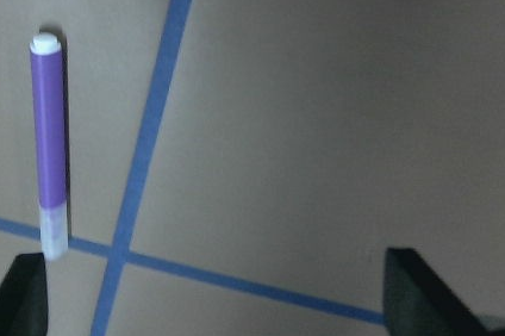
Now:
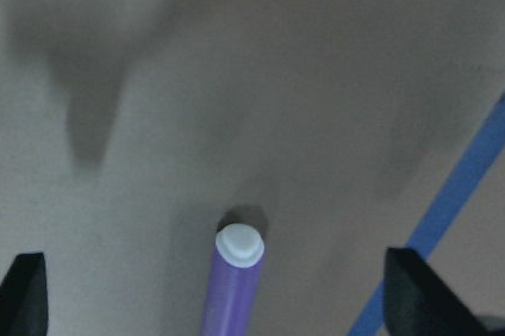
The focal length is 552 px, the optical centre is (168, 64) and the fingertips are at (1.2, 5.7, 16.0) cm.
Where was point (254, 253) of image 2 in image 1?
[51, 46]
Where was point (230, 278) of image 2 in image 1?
[38, 63]
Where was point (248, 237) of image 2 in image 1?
[48, 38]
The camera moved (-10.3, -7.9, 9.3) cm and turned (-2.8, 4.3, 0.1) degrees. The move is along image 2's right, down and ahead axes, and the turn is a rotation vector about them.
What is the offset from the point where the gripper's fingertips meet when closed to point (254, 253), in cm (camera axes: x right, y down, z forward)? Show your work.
Match in image 1: (51, 46)
Lens distortion: small
Without the rotation = (51, 46) rotated by (2.8, -4.3, -0.1) degrees = (6, 19)
Parallax in x = 6 − 254 = -248 px
Pixels from centre = 6 − 168 = -162 px
Depth = (focal length × move right − pixels from centre × move ahead) ÷ parallax = (552 × (-10.3) − (-162) × 9.3) ÷ (-248) = (-5685.6 − (-1506.6)) ÷ (-248) = -4179 ÷ (-248) = 16.9 cm
Right of the camera = (x − centre x) × depth ÷ focal length = (254 − 168) × 16.9 ÷ 552 = 2.6 cm
Down from the camera = (y − centre y) × depth ÷ focal length = (253 − 64) × 16.9 ÷ 552 = 5.8 cm
From the fingertips = (right, down, depth) − fingertips = (2.6, 5.8, 16.9) − (1.2, 5.7, 16.0) = (1.4, 0.1, 0.9) cm
Between the fingers? maybe
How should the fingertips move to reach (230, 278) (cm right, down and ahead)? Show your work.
Match in image 1: (38, 63)
Lens distortion: small
Without the rotation = (38, 63) rotated by (2.8, -4.3, -0.1) degrees = (-7, 36)
Parallax in y = 36 − 278 = -242 px
Pixels from centre = 36 − 64 = -28 px
Depth = (focal length × move down − pixels from centre × move ahead) ÷ parallax = (552 × (-7.9) − (-28) × 9.3) ÷ (-242) = (-4360.8 − (-260.4)) ÷ (-242) = -4100.4 ÷ (-242) = 16.9 cm
Right of the camera = (x − centre x) × depth ÷ focal length = (230 − 168) × 16.9 ÷ 552 = 1.9 cm
Down from the camera = (y − centre y) × depth ÷ focal length = (278 − 64) × 16.9 ÷ 552 = 6.6 cm
From the fingertips = (right, down, depth) − fingertips = (1.9, 6.6, 16.9) − (1.2, 5.7, 16.0) = (0.7, 0.9, 0.9) cm
Between the fingers? maybe
